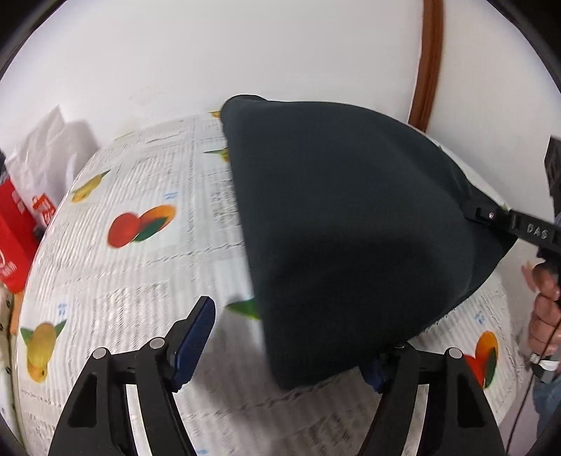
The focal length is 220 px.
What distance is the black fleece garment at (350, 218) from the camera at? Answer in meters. 0.112
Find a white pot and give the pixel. No white pot in this image
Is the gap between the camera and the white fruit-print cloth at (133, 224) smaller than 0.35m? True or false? True
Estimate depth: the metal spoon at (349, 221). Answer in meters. No metal spoon visible
